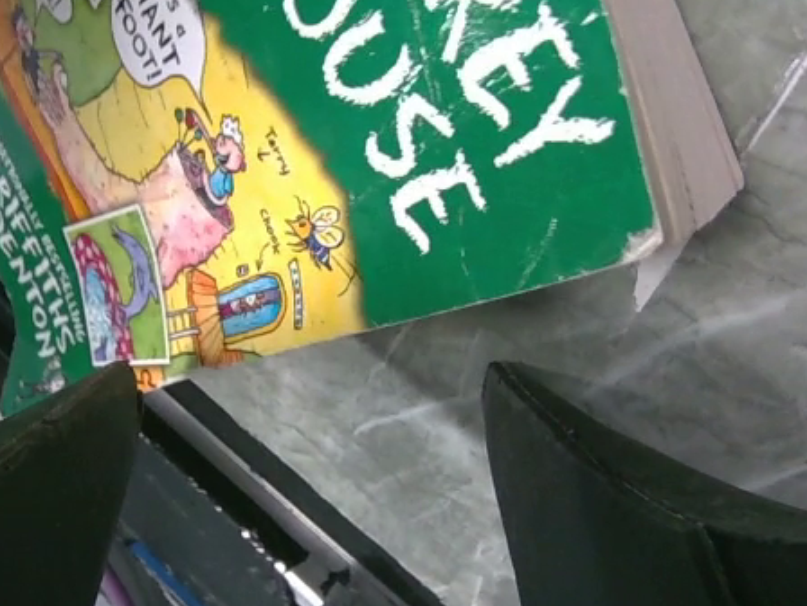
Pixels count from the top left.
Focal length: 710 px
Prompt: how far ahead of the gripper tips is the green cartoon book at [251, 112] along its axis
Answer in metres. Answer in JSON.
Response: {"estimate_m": 0.028}

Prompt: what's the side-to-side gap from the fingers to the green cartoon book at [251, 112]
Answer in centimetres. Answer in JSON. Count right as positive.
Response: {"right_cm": -1.0}

